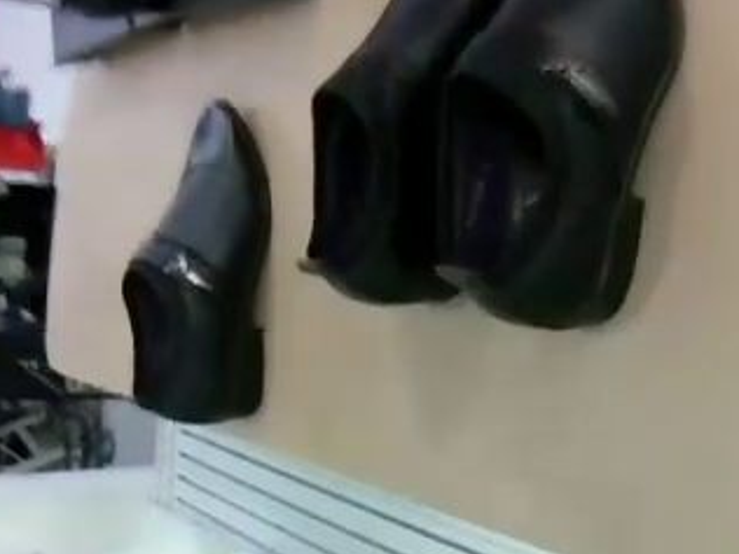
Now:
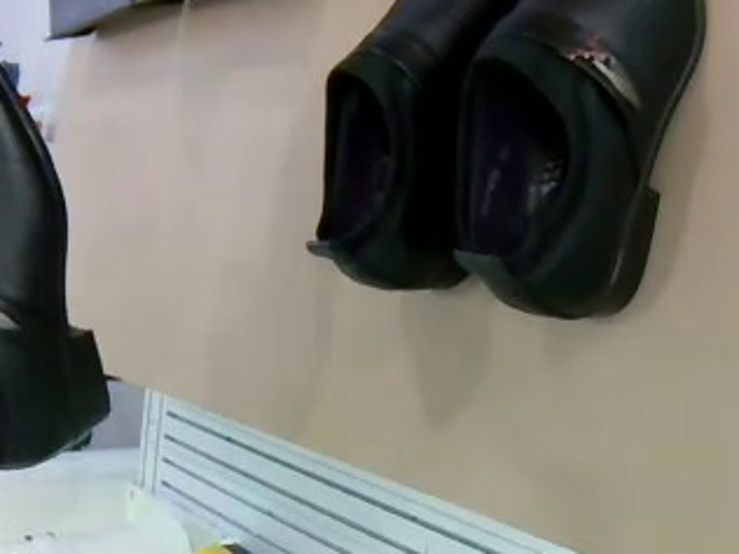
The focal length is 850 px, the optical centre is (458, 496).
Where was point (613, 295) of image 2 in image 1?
[601, 304]
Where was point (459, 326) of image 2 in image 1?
[453, 338]
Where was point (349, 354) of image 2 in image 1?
[348, 369]
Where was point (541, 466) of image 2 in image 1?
[535, 477]
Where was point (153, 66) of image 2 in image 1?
[154, 88]
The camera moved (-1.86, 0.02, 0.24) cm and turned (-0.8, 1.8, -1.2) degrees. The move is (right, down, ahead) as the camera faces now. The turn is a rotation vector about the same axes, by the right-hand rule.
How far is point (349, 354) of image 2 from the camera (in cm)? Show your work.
In image 1: (348, 369)
Lens distortion: small
Without the rotation = (348, 369) rotated by (0.8, -1.8, 1.2) degrees = (323, 354)
Disparity in x = 323 − 349 = -26 px
Pixels from centre = 323 − 458 = -135 px
Depth = (focal length × move right − pixels from centre × move ahead) ÷ disparity = (850 × (-1.86) − (-135) × 0.24) ÷ (-26) = (-1581 − (-32.4)) ÷ (-26) = -1548.6 ÷ (-26) = 59.6 cm
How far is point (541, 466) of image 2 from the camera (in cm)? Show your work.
In image 1: (535, 477)
Lens distortion: small
Without the rotation = (535, 477) rotated by (0.8, -1.8, 1.2) degrees = (509, 467)
Disparity in x = 509 − 541 = -32 px
Pixels from centre = 509 − 458 = 51 px
Depth = (focal length × move right − pixels from centre × move ahead) ÷ disparity = (850 × (-1.86) − 51 × 0.24) ÷ (-32) = (-1581 − 12.24) ÷ (-32) = -1593.24 ÷ (-32) = 49.8 cm
